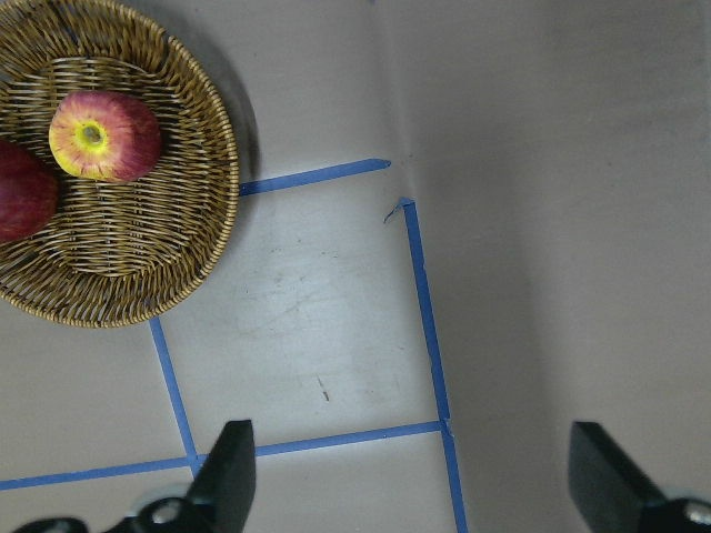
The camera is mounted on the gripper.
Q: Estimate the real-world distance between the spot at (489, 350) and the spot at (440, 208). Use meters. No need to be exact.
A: 0.13
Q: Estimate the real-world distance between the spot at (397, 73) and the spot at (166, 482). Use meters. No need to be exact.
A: 0.43
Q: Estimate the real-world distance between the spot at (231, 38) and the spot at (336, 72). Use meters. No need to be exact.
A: 0.08
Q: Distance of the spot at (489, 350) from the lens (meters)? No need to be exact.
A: 0.45
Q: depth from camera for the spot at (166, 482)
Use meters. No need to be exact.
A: 0.50
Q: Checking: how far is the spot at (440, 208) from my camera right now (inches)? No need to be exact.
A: 17
